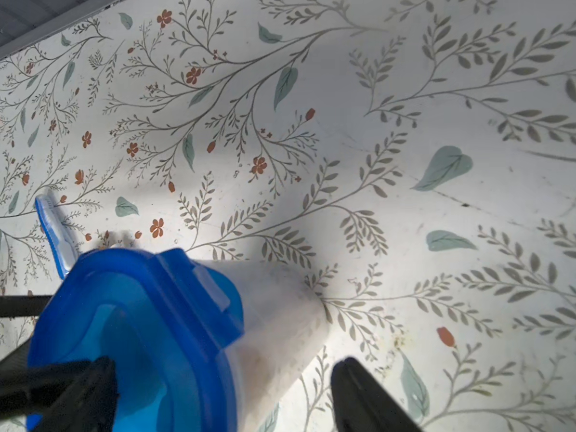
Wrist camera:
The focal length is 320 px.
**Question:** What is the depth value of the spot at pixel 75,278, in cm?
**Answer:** 10.5 cm.

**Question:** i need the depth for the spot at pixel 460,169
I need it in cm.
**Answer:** 21.0 cm.

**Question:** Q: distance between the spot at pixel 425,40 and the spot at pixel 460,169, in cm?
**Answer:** 8.1 cm.

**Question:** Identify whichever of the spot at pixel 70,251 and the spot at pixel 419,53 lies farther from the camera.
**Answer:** The spot at pixel 70,251.

